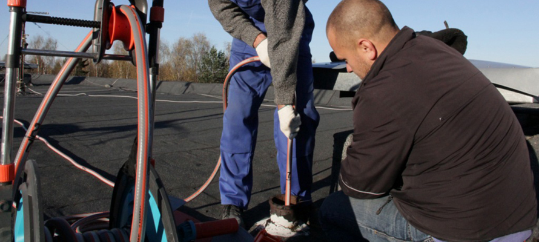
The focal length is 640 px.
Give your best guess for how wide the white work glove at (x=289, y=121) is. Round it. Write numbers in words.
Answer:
ten centimetres
